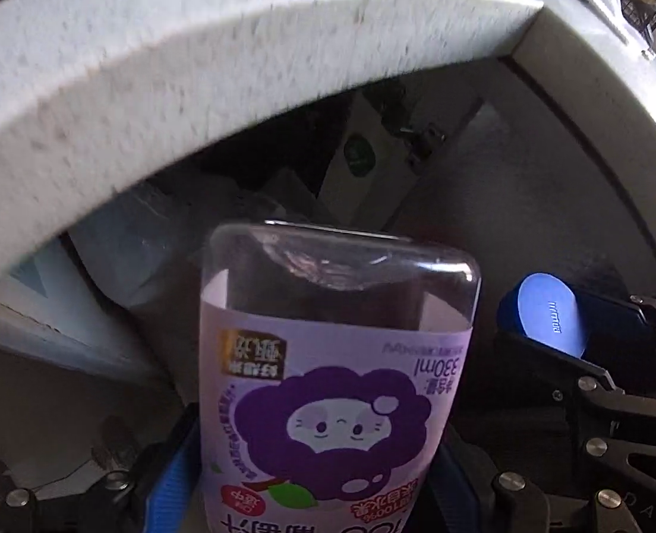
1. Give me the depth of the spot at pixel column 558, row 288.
0.144 m
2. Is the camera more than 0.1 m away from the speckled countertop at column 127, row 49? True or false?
False
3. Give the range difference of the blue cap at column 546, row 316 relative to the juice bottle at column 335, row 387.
0.063 m
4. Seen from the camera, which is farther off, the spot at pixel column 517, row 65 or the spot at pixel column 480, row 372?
The spot at pixel column 480, row 372
